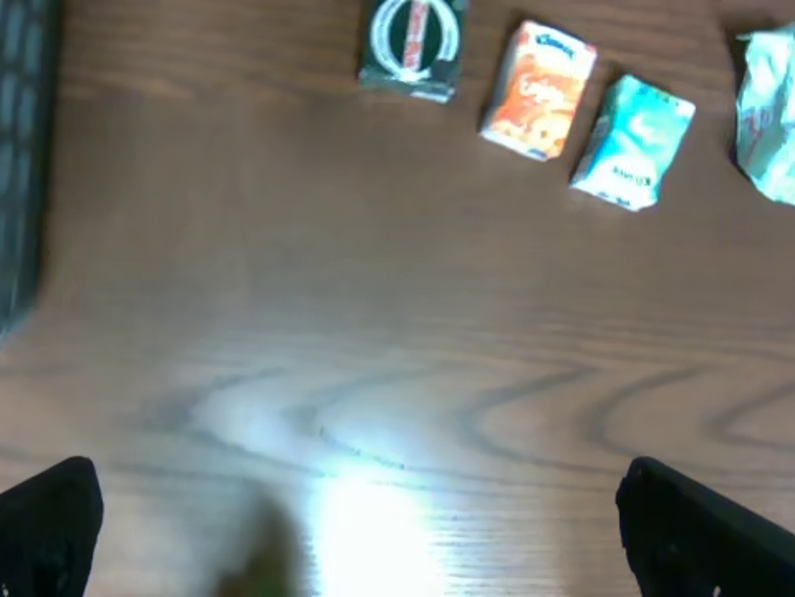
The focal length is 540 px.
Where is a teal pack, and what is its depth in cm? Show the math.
Pixel: (635, 140)
Edge pixels: (609, 201), (656, 88)
Apparent span = √((656 - 609)² + (201 - 88)²) = 122 px
Real span ≈ 7.6 cm
Depth = focal length · real span / apparent span = 540 · 7.6 / 122 = 33.6 cm
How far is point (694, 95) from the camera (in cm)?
37.9
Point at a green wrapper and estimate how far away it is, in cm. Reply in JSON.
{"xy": [780, 113], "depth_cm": 35.0}
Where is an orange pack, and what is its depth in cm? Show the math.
Pixel: (540, 88)
Edge pixels: (496, 77), (578, 104)
Apparent span = √((578 - 496)² + (104 - 77)²) = 86 px
Real span ≈ 5.5 cm
Depth = focal length · real span / apparent span = 540 · 5.5 / 86 = 34.5 cm
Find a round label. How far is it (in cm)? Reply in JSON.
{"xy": [413, 38], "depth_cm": 33.8}
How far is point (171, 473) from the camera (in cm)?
37.3
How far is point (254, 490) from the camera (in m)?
0.378
